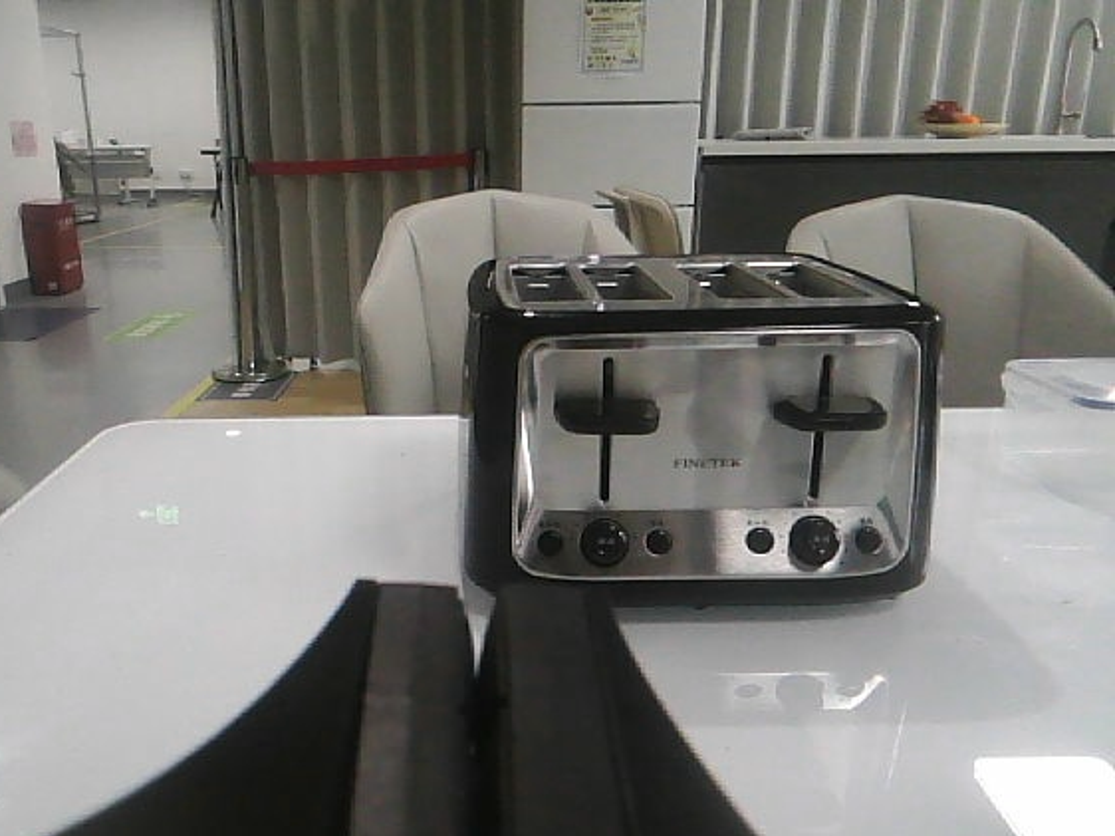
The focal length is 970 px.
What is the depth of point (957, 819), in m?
0.40
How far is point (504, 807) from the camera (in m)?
0.08
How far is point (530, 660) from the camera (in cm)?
9.9
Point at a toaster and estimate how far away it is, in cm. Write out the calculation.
Location: (699, 427)
Edge pixels: (465, 429), (935, 429)
Size in the image = 935 - 465 = 470 px
True size ≈ 25.2 cm
Depth = focal length · true size / size in the image = 970 · 25.2 / 470 = 52.0 cm
